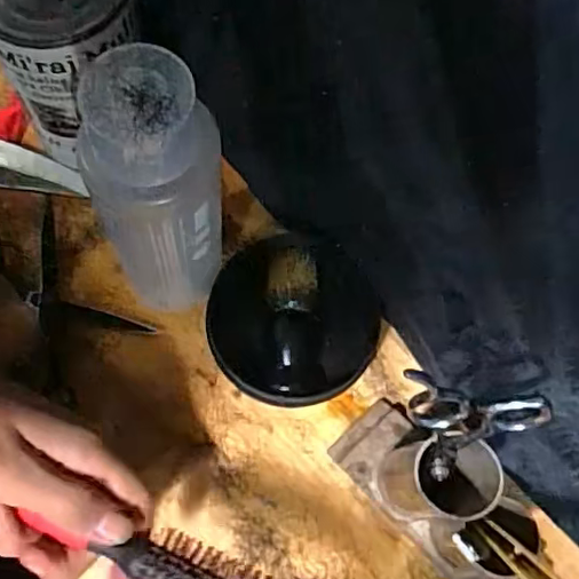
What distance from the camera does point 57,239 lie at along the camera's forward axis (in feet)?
1.369

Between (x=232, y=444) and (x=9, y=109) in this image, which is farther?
(x=9, y=109)

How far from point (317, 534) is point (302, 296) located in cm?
13.9

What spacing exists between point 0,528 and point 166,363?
5.73 inches

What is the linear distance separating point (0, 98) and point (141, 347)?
0.694ft

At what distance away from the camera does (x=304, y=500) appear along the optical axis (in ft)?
1.263

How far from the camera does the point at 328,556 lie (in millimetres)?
376

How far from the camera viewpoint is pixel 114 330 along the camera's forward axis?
405 mm

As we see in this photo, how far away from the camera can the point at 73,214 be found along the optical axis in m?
0.421

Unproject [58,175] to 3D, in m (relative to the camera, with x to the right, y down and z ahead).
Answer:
(-0.156, -0.077, 0.420)

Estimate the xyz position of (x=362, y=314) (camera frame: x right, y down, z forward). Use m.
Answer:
(0.040, 0.014, 0.386)

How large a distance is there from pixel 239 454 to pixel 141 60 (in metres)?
0.239

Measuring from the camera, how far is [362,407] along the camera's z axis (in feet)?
1.327

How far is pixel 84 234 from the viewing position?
41.9cm

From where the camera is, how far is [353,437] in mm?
391

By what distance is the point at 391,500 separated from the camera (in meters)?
0.370

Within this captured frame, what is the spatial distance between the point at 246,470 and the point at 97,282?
0.502ft

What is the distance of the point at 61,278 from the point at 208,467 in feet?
0.509

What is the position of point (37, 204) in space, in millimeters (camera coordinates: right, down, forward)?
(-171, -58, 418)
